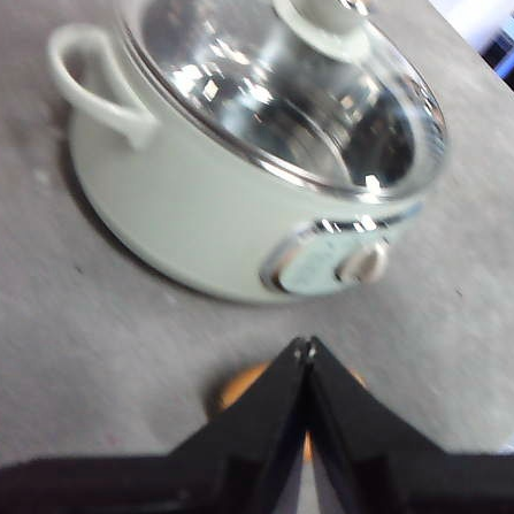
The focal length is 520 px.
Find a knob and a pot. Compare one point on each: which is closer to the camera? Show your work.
Knob: pixel (363, 266), depth ≈ 33.8 cm
Pot: pixel (193, 133), depth ≈ 26.0 cm
Comparison: 26.0 < 33.8
Answer: pot
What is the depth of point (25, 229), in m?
0.330
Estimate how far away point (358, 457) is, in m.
0.076
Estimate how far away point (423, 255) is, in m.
0.520
